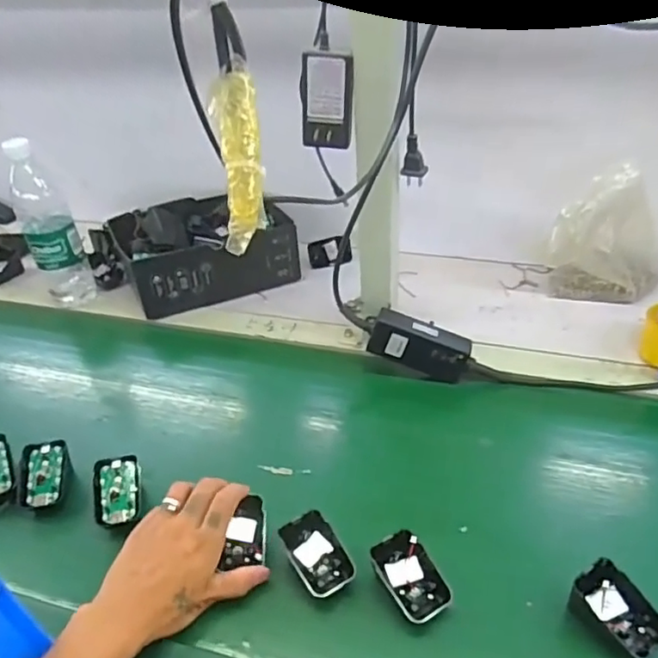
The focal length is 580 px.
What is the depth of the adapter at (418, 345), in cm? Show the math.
Opposite edges: (372, 328), (467, 366)
Actual size ≈ 11.8 cm
Size in the image = √((467 - 372)² + (366 - 328)²) = 102 px
Distance from the camera = focal length · actual size / size in the image = 580 · 11.8 / 102 = 67.1 cm
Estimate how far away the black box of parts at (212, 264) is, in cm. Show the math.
Opposite edges: (125, 271), (294, 226)
Actual size ≈ 26.5 cm
Size in the image = √((294 - 125)² + (271 - 226)²) = 175 px
Distance from the camera = focal length · actual size / size in the image = 580 · 26.5 / 175 = 87.8 cm
